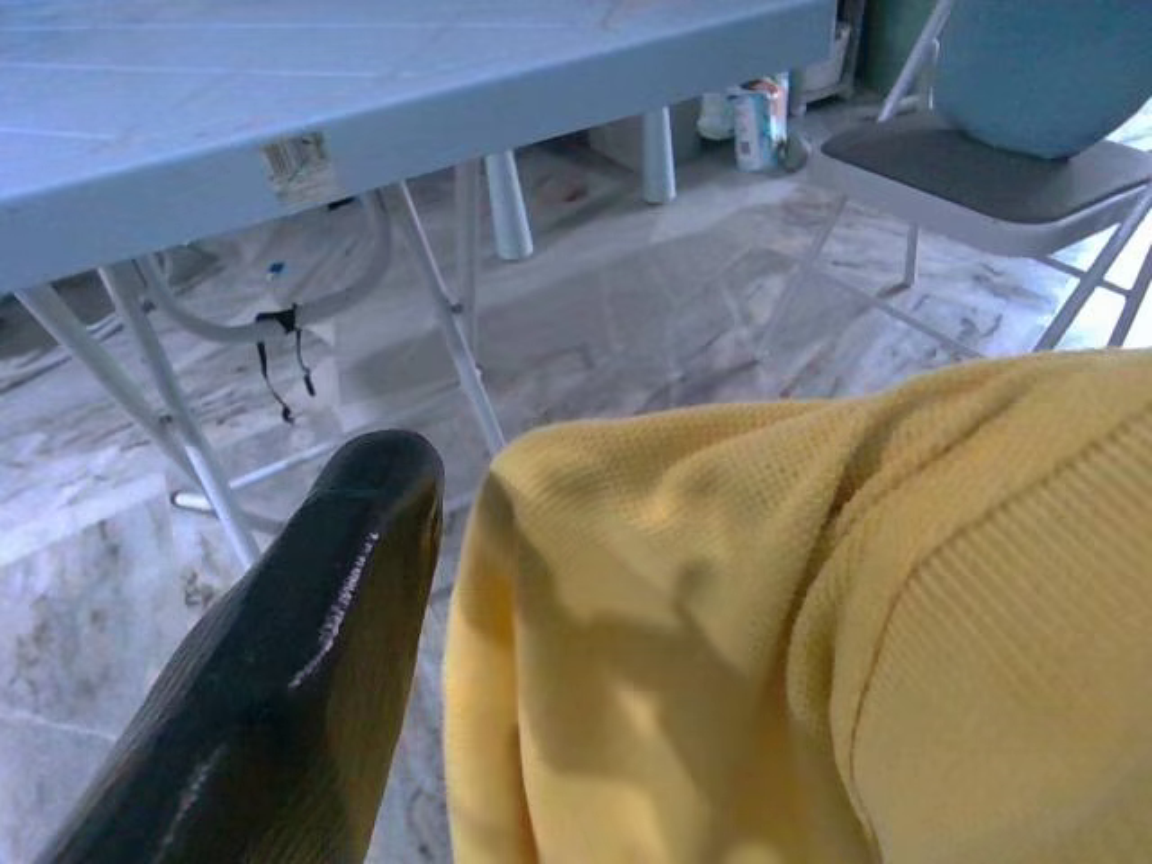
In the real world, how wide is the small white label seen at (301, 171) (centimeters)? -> 3.1 cm
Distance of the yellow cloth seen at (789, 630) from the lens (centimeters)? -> 8.5 cm
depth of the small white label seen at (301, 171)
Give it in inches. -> 14.5 in
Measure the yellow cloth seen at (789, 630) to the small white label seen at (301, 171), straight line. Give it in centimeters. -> 36.3 cm
